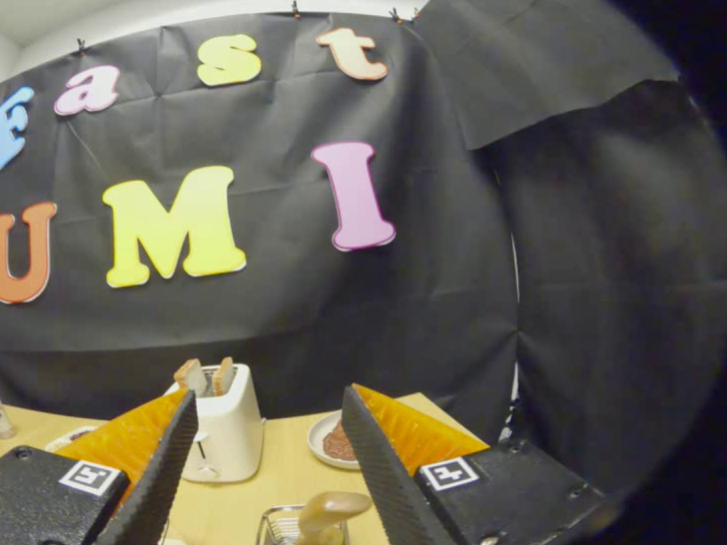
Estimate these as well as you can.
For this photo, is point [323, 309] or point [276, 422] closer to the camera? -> point [276, 422]
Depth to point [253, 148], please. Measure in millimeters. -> about 772 mm
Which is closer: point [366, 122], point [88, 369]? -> point [88, 369]
